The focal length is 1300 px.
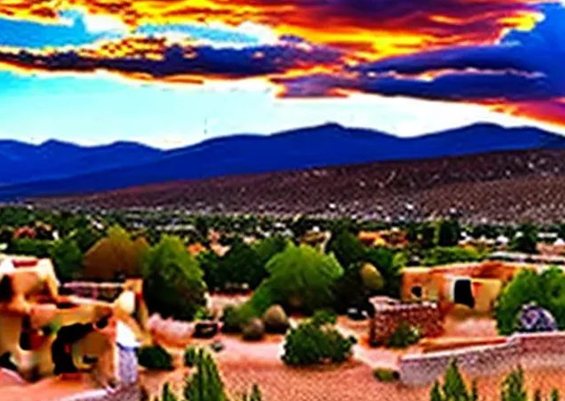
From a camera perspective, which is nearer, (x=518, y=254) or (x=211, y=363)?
(x=211, y=363)

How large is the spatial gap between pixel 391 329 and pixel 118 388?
8657 mm

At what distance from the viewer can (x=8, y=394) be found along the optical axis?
69.7 feet

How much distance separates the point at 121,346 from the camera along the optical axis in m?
21.9

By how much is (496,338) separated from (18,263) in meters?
9.92

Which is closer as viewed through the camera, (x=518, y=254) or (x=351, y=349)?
(x=351, y=349)

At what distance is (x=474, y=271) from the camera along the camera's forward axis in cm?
3382

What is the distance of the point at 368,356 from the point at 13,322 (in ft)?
23.1

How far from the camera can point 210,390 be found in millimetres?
12402

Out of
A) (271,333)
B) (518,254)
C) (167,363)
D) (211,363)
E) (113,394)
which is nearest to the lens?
(211,363)

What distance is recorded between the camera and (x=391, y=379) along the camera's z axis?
23292 mm

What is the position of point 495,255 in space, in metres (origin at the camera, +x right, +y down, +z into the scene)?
(6.99, 1.82, 42.63)

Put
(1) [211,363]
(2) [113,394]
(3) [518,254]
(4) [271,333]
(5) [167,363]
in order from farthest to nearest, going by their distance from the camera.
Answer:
1. (3) [518,254]
2. (4) [271,333]
3. (5) [167,363]
4. (2) [113,394]
5. (1) [211,363]

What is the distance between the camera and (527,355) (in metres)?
23.2

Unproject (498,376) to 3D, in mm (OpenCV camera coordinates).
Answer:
(3748, 3058, 22572)

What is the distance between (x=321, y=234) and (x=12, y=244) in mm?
19420

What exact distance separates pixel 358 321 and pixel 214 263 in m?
7.45

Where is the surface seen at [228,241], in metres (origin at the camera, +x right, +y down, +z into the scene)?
(-2.38, 1.81, 57.36)

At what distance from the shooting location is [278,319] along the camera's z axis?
96.3ft

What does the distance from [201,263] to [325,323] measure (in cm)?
1077

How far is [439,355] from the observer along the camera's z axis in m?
23.0

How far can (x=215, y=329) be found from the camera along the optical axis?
95.1ft

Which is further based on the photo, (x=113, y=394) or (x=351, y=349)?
(x=351, y=349)
